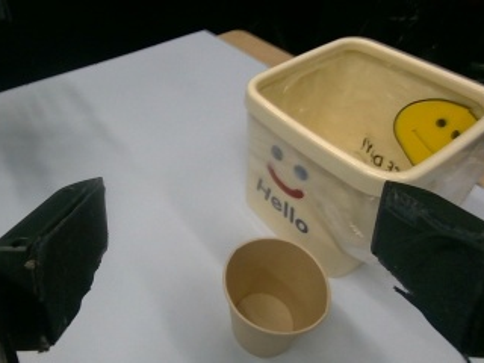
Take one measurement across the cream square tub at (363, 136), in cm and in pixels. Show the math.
Real size ≈ 21.8 cm
Edges: (339, 274), (397, 49)
Apparent size = √((397 − 339)² + (274 − 49)²) = 232 px
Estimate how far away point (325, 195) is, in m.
0.25
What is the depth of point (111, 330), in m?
0.28
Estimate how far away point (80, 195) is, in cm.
8.0
